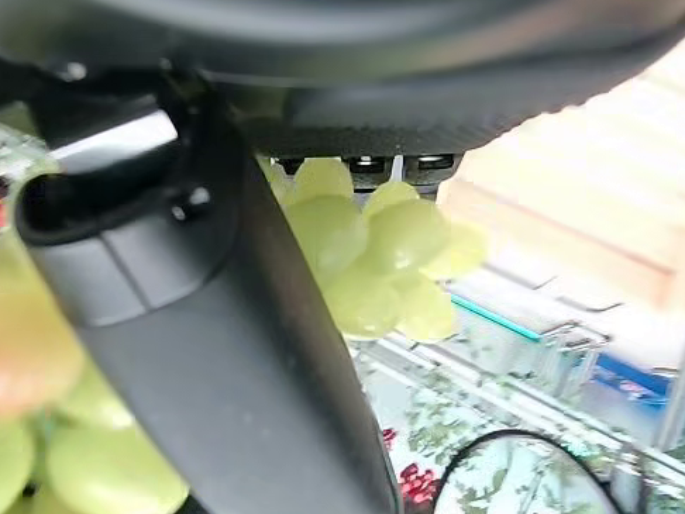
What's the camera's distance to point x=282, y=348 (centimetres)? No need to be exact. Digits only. 7
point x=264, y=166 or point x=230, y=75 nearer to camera point x=230, y=75
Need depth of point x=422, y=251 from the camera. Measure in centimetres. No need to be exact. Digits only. 12
